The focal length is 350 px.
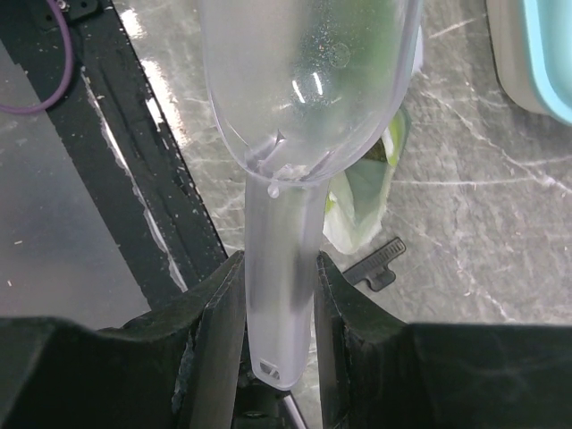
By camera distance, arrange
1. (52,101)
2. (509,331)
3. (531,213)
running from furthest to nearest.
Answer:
(531,213)
(52,101)
(509,331)

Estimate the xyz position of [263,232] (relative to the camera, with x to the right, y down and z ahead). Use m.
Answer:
(-0.011, 0.007, 0.127)

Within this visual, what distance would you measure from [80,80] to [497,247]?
0.565 metres

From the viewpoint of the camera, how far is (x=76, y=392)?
3.0 cm

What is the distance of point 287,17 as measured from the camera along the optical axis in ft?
0.331

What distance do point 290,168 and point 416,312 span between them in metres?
0.441

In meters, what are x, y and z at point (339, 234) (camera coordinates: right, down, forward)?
(0.031, 0.014, 0.231)

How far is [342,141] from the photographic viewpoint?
10.6cm

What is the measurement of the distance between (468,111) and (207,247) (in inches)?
14.69

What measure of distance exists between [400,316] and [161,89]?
16.72 inches

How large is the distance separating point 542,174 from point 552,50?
0.187 meters

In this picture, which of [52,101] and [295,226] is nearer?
[295,226]

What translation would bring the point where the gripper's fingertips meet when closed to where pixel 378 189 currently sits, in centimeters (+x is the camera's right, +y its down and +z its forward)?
(6.3, -3.4, 8.6)

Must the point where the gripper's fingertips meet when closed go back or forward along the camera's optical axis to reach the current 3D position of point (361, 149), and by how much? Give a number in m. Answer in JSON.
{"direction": "back", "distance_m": 0.040}

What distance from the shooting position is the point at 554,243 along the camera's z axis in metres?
0.486

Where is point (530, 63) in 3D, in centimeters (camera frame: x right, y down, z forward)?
(23.9, -15.0, 34.8)

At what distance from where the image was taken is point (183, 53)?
1.325ft

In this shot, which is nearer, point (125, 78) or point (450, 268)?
point (125, 78)

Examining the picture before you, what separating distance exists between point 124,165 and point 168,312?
15.21 inches

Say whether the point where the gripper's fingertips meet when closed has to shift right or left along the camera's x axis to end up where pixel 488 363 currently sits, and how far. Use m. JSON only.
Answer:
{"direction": "right", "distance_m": 0.023}

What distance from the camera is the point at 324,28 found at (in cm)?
10.0

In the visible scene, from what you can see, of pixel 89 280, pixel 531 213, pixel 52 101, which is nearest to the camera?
pixel 52 101

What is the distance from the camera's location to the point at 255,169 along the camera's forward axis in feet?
0.365

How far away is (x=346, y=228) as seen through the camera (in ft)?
0.763

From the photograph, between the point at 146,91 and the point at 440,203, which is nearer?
the point at 146,91

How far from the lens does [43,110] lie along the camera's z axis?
397 millimetres

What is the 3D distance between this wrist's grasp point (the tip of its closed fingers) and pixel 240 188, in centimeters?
29.6
